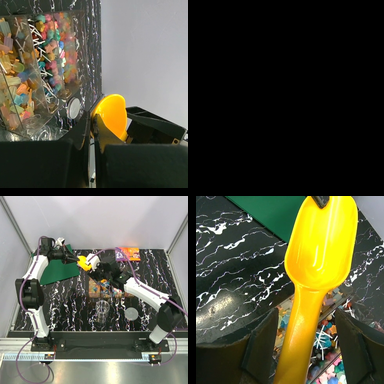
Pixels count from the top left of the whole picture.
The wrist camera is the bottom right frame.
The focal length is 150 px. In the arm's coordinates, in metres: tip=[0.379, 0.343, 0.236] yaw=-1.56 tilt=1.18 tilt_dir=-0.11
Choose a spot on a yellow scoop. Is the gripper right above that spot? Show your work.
Yellow scoop: pixel (320, 254)
Where the gripper would land: (306, 311)
Offset right in the image ~ 0.010 m
Offset up in the image ~ 0.054 m
Image right, in the arm's axes = (cos(yaw), sin(yaw)) = (cos(-1.56), sin(-1.56)) = (0.011, -1.000)
Image up, in the arm's axes = (-sin(yaw), cos(yaw)) = (1.000, 0.011)
Move = offset right * image right + offset up * image up = 0.010 * (0.011, -1.000) + 0.054 * (1.000, 0.011) = (0.054, -0.009) m
Goal = tip + move = (0.379, 0.343) + (0.054, -0.009) = (0.433, 0.334) m
Distance to move = sqrt(0.054**2 + (-0.009)**2) = 0.055 m
Lined up (within 0.02 m)? 0.055 >= 0.02, so no
